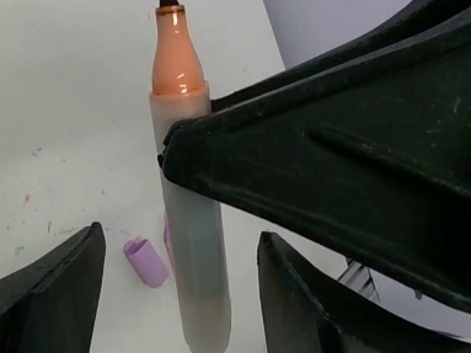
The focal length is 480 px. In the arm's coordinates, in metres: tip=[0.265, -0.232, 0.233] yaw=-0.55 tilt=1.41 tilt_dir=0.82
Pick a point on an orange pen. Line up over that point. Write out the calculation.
Orange pen: pixel (181, 92)
Going straight down, the gripper lands at: (180, 239)
Gap right in the image ≈ -0.036 m
Gap up in the image ≈ 0.022 m
Image right, in the arm's axes = (cos(yaw), sin(yaw)) = (cos(-0.55), sin(-0.55)) = (0.853, -0.523)
Image up, in the arm's axes = (-sin(yaw), cos(yaw)) = (0.523, 0.853)
Move = gap right * image right + gap up * image up = -0.036 * (0.853, -0.523) + 0.022 * (0.523, 0.853) = (-0.019, 0.038) m
Target = tip + move = (0.265, -0.232) + (-0.019, 0.038) = (0.246, -0.194) m
Length of the move = sqrt((-0.019)^2 + 0.038^2) = 0.042 m
Lined up already (within 0.02 m)? 0.042 >= 0.02, so no
